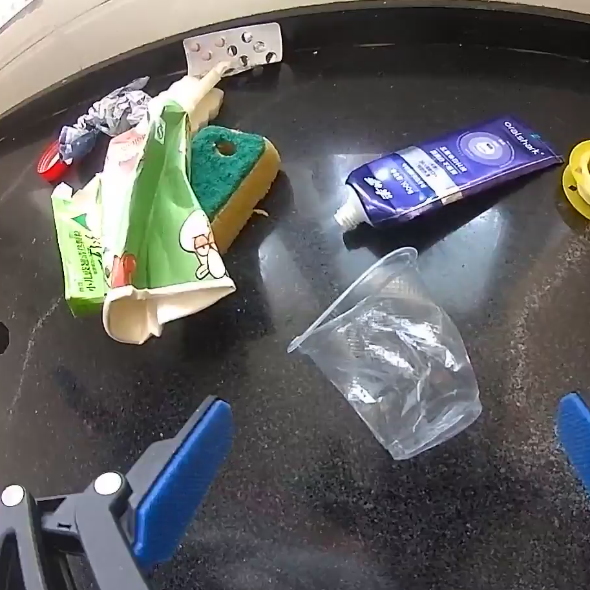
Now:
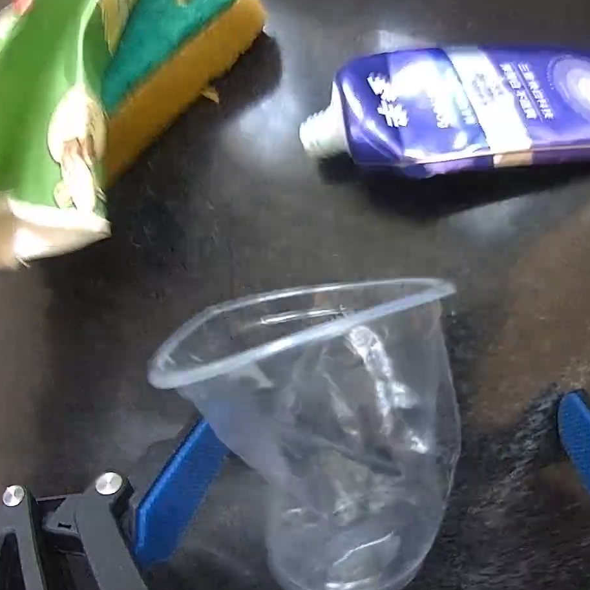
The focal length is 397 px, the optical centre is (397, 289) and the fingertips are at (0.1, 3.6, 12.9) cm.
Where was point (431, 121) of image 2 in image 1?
[404, 192]
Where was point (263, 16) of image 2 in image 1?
[278, 157]
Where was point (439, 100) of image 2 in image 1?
[404, 180]
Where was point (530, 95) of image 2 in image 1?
[451, 162]
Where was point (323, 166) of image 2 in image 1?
[347, 239]
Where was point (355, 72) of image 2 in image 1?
[355, 176]
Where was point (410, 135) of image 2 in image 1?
[395, 201]
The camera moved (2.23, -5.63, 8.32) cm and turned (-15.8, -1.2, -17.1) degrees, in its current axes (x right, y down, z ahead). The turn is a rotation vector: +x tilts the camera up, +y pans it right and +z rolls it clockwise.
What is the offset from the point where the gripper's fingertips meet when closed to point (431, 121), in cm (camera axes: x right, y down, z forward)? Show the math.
Match in image 1: (404, 192)
Lens distortion: too large to triangulate
Depth by eye ≈ 11.2 cm
Right of the camera ≈ 1.0 cm
Down from the camera ≈ -5.1 cm
From the fingertips = (right, down, depth) − fingertips = (1.0, -5.1, 11.2) − (0.1, 3.6, 12.9) = (0.9, -8.7, -1.7) cm
If I closed now, would that point be between the fingertips? no
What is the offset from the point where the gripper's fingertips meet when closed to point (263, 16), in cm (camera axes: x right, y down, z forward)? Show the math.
Match in image 1: (278, 157)
Lens distortion: too large to triangulate
Depth by eye ≈ 13.3 cm
Right of the camera ≈ -5.7 cm
Down from the camera ≈ -11.7 cm
From the fingertips = (right, down, depth) − fingertips = (-5.7, -11.7, 13.3) − (0.1, 3.6, 12.9) = (-5.8, -15.3, 0.4) cm
If I closed now, would that point be between the fingertips? no
